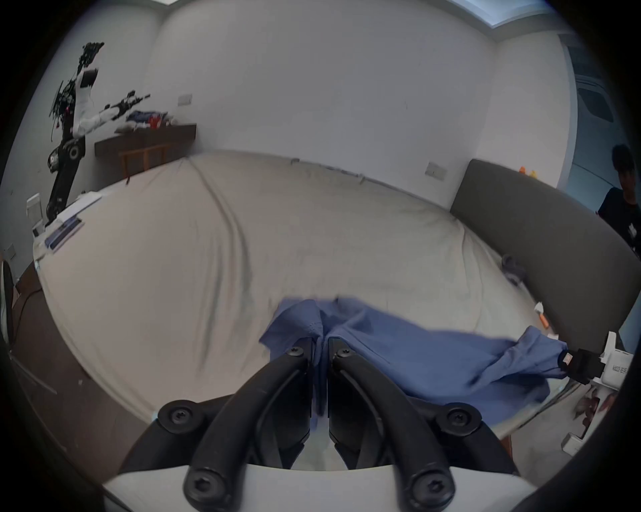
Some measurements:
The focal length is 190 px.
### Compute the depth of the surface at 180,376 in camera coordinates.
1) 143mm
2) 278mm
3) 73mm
1

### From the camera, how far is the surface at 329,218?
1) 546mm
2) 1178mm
1

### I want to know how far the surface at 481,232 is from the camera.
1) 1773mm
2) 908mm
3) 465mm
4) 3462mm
2

